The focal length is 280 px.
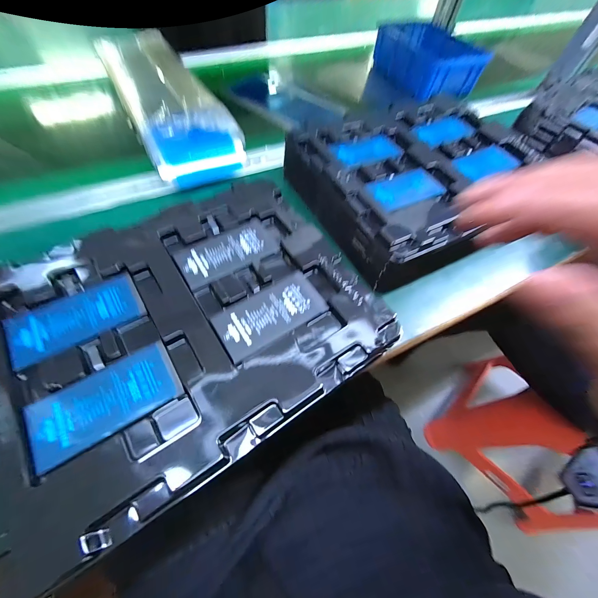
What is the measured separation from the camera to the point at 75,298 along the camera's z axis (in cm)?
22.0

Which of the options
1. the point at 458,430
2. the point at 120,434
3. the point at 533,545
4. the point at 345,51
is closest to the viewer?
the point at 120,434

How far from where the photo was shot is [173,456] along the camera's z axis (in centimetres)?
17.0

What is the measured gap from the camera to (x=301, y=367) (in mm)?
204

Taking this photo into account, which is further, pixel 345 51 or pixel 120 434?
pixel 345 51

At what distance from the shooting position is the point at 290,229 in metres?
0.27

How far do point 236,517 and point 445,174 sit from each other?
1.483ft

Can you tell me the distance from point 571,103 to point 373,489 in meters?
0.66

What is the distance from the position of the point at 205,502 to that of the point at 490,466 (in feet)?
2.67

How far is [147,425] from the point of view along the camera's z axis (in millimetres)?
178

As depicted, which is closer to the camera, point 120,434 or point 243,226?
point 120,434

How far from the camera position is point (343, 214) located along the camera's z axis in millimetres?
294

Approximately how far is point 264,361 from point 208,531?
244 mm

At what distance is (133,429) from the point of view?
17.4cm

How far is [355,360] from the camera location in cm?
21.1

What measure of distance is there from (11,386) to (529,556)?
1.00 meters

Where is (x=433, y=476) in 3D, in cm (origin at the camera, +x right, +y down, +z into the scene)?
(19.5, 25.7, 40.6)

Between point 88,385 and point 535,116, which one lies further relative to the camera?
point 535,116

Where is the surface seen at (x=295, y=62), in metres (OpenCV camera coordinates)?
(-0.007, -0.486, 0.577)

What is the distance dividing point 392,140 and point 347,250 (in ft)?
0.52

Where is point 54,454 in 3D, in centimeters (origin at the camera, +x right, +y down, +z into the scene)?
(-14.3, 9.1, 16.5)

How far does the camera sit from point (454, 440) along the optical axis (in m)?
0.87

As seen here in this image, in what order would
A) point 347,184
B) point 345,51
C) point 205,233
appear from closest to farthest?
point 205,233
point 347,184
point 345,51
